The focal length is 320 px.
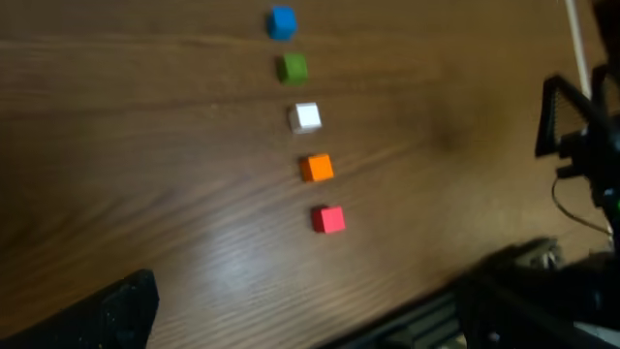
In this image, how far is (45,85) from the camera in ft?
0.94

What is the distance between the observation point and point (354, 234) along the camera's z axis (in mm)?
392

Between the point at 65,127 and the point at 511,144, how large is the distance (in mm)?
642

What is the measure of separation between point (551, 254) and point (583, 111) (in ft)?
1.01

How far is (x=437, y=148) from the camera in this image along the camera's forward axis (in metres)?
0.47

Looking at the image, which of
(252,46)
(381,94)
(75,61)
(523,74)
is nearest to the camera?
(75,61)

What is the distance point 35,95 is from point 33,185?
83 millimetres

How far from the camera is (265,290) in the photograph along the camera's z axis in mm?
338

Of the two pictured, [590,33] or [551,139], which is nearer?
[551,139]

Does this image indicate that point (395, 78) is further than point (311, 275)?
Yes

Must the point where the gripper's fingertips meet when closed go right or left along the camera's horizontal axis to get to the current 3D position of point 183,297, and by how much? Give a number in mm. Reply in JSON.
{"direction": "left", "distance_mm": 117}

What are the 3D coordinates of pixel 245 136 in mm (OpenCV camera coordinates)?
(-64, -44, 353)

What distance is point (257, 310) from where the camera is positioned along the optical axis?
0.33 meters

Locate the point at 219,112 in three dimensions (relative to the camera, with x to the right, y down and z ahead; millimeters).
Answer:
(-92, -69, 346)

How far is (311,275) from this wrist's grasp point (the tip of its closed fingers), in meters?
0.28

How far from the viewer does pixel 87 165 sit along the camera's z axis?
289 millimetres

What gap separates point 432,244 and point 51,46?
49.7 centimetres

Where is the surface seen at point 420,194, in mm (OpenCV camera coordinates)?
(168, 27, 445)

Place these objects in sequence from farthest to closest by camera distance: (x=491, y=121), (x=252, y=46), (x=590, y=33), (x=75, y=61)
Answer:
1. (x=590, y=33)
2. (x=491, y=121)
3. (x=252, y=46)
4. (x=75, y=61)

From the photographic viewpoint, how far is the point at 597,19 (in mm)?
758

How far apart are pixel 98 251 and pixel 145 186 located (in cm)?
7.0

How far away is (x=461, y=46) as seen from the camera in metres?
0.54

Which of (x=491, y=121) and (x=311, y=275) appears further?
(x=491, y=121)

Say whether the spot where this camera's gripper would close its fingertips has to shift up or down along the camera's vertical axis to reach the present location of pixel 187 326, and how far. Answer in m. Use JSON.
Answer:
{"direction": "down", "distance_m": 0.111}

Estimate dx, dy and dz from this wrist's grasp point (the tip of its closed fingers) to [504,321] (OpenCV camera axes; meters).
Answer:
(0.046, -0.002, -0.025)

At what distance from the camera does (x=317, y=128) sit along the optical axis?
39.3 cm

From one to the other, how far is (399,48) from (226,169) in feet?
1.07
